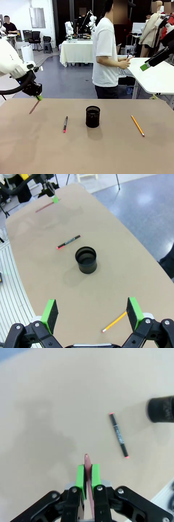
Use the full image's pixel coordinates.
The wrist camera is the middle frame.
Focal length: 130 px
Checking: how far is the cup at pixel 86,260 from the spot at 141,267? 253 millimeters
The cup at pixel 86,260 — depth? 573 millimeters
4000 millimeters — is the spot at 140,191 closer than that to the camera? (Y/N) Y
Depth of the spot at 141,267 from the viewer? 566 millimeters
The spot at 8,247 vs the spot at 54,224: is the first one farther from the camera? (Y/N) Y
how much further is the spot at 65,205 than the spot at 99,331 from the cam 314 millimeters
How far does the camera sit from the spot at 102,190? 2277 millimeters
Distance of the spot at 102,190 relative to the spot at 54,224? 1993 millimeters
